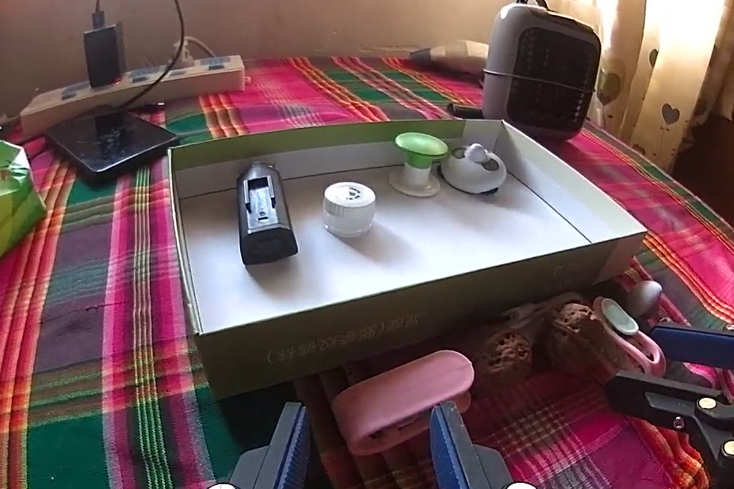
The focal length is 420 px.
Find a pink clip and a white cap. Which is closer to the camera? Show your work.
Pink clip: pixel (404, 400), depth ~ 13.1 cm
White cap: pixel (347, 208), depth ~ 20.5 cm
Comparison: 13.1 < 20.5
Answer: pink clip
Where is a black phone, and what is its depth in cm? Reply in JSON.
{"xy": [111, 140], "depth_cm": 26.7}
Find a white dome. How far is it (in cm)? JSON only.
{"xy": [474, 168], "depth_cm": 26.1}
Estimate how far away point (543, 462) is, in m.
0.140
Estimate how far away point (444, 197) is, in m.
0.259
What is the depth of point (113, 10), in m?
0.369
